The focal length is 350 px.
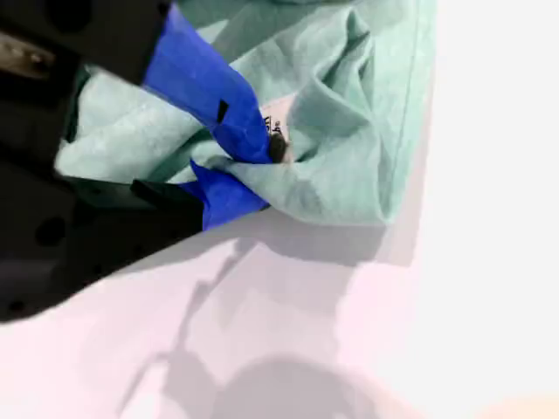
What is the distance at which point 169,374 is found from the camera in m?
0.124

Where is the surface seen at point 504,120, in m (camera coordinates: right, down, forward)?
(0.066, -0.028, 0.102)

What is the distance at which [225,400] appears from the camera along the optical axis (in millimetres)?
113

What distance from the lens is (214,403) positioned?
0.114 metres

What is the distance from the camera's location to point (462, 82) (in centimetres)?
10.9

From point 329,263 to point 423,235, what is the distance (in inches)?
1.20

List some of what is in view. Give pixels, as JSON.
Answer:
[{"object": "tshirt", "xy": [349, 114]}]

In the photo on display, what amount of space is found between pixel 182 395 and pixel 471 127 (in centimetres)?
13.0

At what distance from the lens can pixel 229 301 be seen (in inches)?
4.85

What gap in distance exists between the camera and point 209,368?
118mm

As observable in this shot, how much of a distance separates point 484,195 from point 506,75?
3.8 cm

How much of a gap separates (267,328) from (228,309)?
0.017 metres

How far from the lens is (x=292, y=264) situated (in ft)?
0.384

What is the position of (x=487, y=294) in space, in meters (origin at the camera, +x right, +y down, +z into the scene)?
(0.057, 0.022, 0.094)

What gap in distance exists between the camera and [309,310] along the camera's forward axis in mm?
111
